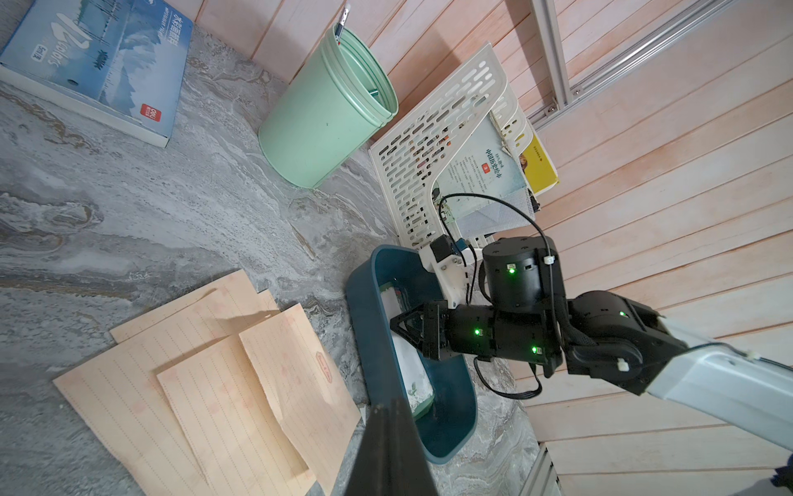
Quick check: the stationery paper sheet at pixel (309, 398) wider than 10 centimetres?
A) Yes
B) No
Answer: B
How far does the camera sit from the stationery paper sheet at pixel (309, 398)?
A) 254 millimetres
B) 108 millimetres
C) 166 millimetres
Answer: A
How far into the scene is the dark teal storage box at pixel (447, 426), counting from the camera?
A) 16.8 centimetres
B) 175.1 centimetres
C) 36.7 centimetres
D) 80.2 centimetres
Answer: C
